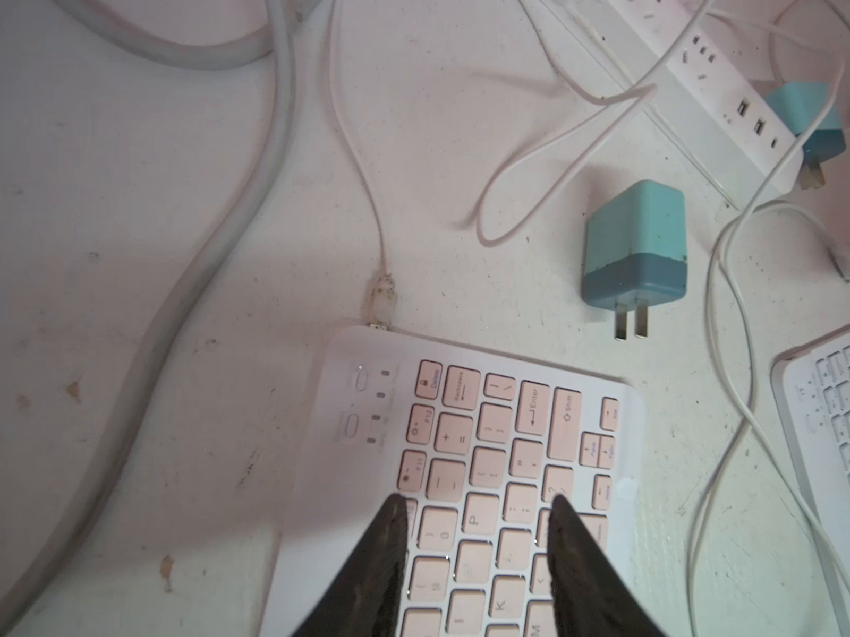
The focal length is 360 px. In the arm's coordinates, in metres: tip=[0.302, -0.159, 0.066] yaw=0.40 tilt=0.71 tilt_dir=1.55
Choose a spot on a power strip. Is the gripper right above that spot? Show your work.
Power strip: at (710, 111)
Going straight down, the gripper lands at: (431, 469)
Gap right in the image ≈ 0.142 m
Gap up in the image ≈ 0.165 m
Image right, in the arm's axes = (cos(yaw), sin(yaw)) = (cos(0.40), sin(0.40)) = (0.921, 0.389)
Image up, in the arm's axes = (-sin(yaw), cos(yaw)) = (-0.389, 0.921)
Move = gap right * image right + gap up * image up = 0.142 * (0.921, 0.389) + 0.165 * (-0.389, 0.921) = (0.067, 0.207) m
Target = tip + move = (0.302, -0.159) + (0.067, 0.207) = (0.369, 0.048) m
Length of the move = sqrt(0.067^2 + 0.207^2) = 0.218 m
Lined up (within 0.02 m)? 0.218 >= 0.02, so no
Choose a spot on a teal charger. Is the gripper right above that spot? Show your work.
Teal charger: at (636, 240)
Going straight down, the gripper lands at: (431, 469)
Gap right in the image ≈ 0.076 m
Gap up in the image ≈ 0.086 m
Image right, in the arm's axes = (cos(yaw), sin(yaw)) = (cos(0.40), sin(0.40)) = (0.921, 0.389)
Image up, in the arm's axes = (-sin(yaw), cos(yaw)) = (-0.389, 0.921)
Move = gap right * image right + gap up * image up = 0.076 * (0.921, 0.389) + 0.086 * (-0.389, 0.921) = (0.037, 0.109) m
Target = tip + move = (0.302, -0.159) + (0.037, 0.109) = (0.339, -0.050) m
Length of the move = sqrt(0.037^2 + 0.109^2) = 0.115 m
Lined up (within 0.02 m)? 0.115 >= 0.02, so no
